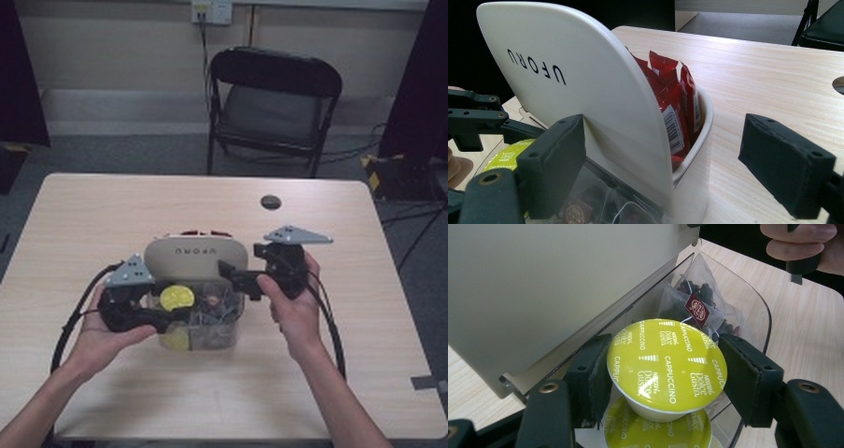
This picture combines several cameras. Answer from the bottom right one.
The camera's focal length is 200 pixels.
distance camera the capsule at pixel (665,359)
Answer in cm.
That's 8.0 centimetres.

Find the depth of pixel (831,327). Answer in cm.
Around 31.3 centimetres.

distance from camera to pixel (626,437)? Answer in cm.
The depth is 9.4 centimetres.

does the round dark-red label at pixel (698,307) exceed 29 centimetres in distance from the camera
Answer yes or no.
no

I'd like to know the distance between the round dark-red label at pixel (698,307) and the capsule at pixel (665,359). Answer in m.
Close to 0.074 metres.

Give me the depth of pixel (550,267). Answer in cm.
About 6.6 centimetres.

